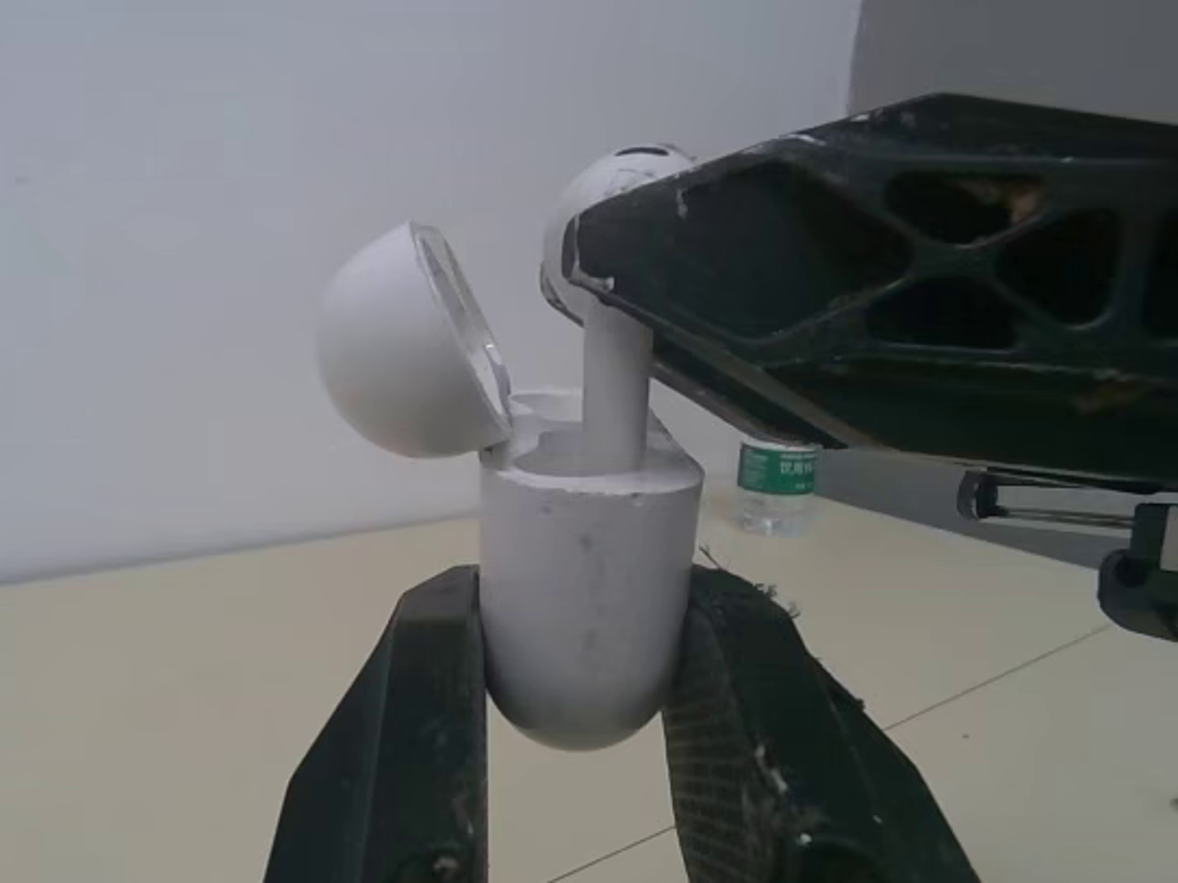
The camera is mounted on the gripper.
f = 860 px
[request] Depth reading at the lid?
[reply] About 73 mm.
[request] Judging by the image, how wide do you think the lid is?
[reply] About 16 mm.
